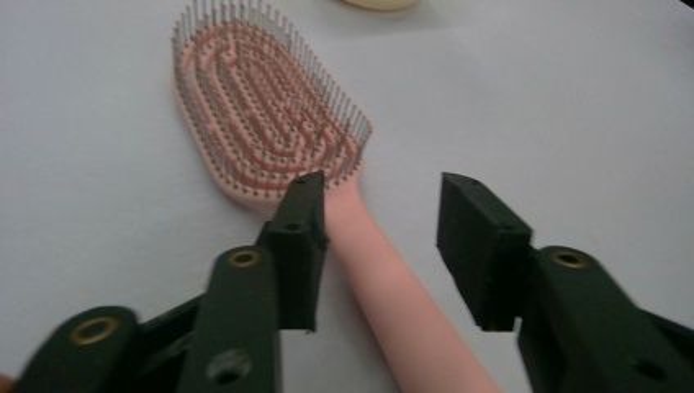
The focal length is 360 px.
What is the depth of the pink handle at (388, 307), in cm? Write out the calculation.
Real size: about 2.6 cm
Endpoints: (367, 321), (422, 285)
Size in pixels = sqrt((422 - 367)^2 + (321 - 285)^2) = 66 px
Depth = focal length * real size / size in pixels = 360 * 2.6 / 66 = 14.2 cm
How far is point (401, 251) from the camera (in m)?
0.165
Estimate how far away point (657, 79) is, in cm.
31.4
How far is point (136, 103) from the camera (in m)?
0.179
